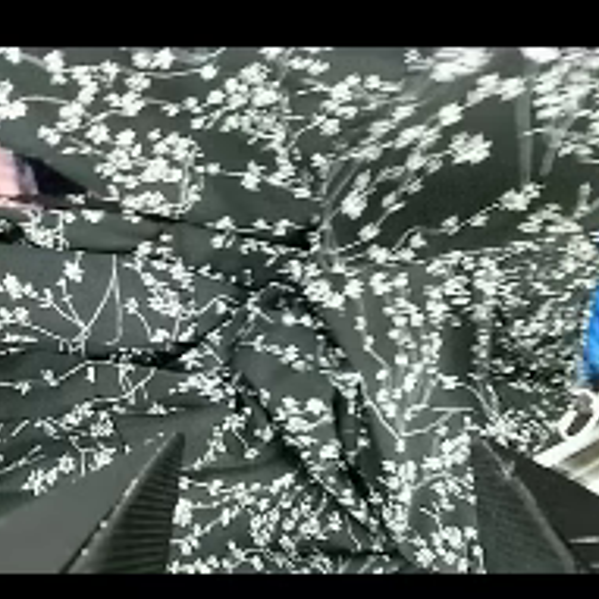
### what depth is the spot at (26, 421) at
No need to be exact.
34 cm

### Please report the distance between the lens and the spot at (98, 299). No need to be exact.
35 cm

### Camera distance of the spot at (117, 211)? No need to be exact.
36 cm

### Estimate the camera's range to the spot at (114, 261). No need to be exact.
35 cm

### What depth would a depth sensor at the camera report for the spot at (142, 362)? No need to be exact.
36 cm

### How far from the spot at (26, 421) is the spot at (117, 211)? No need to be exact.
11 cm

